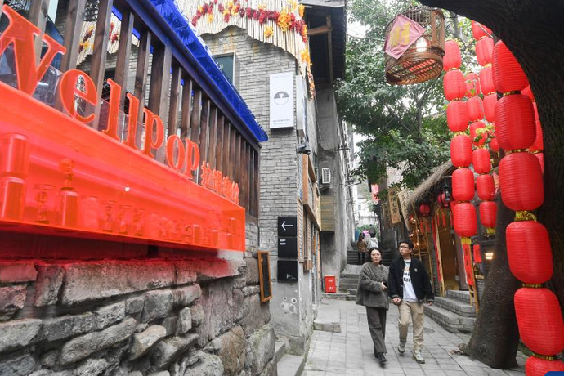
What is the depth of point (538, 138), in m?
3.686
